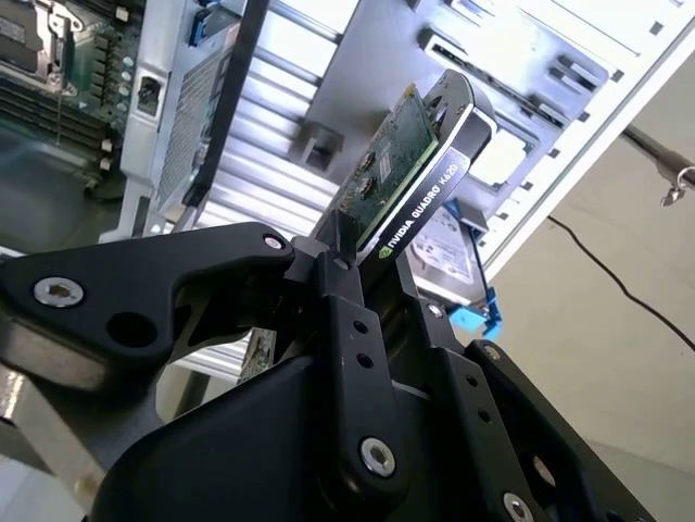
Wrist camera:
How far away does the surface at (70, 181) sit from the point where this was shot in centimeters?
About 38.6 cm.
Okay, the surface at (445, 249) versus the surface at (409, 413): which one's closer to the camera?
The surface at (409, 413).
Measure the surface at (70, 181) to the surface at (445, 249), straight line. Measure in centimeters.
About 34.3 cm.
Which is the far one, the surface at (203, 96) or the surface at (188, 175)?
The surface at (188, 175).
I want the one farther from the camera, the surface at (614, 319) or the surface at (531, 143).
The surface at (614, 319).
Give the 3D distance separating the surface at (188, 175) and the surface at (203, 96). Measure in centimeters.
About 8.6 cm.
